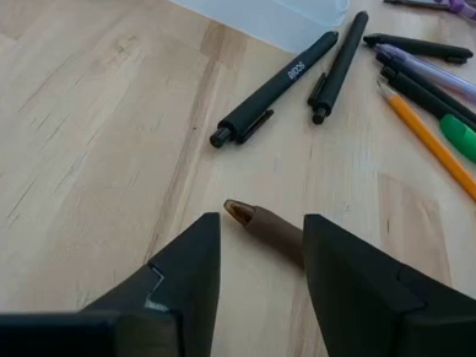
The gripper should line up with the scissors seen at x=470, y=4; which way should it move sideways?
=> right
If the fingertips moved straight toward the black pen seen at x=249, y=115 and could travel 100 mm, would they fall short of it?
=> no
Judging by the image, which way, down or up, should the black pen seen at x=249, y=115 go to reach the scissors seen at x=470, y=4?
=> up
